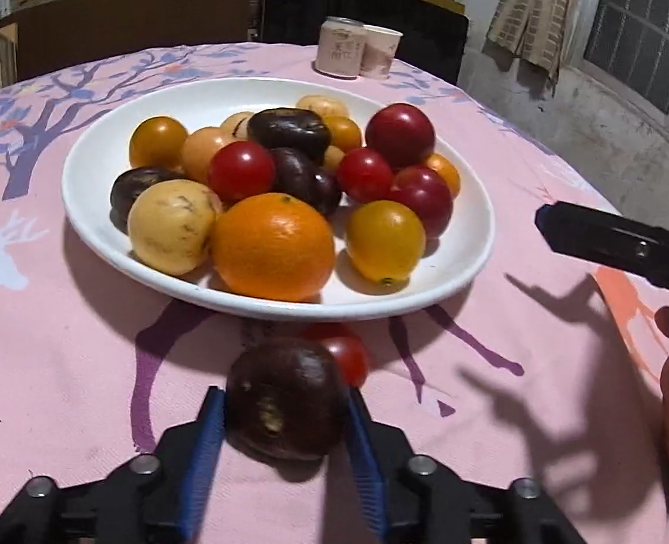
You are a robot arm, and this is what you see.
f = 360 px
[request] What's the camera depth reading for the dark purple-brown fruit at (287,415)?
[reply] 4.0 inches
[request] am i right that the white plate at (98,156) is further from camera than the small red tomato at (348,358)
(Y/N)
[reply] Y
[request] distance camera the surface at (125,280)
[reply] 5.8 inches
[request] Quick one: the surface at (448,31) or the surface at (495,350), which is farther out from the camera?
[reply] the surface at (448,31)
